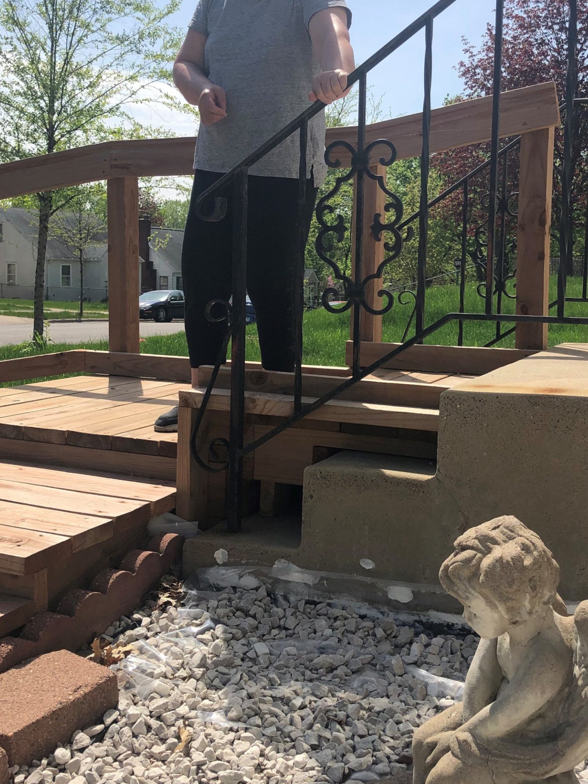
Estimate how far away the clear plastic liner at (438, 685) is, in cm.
202.3
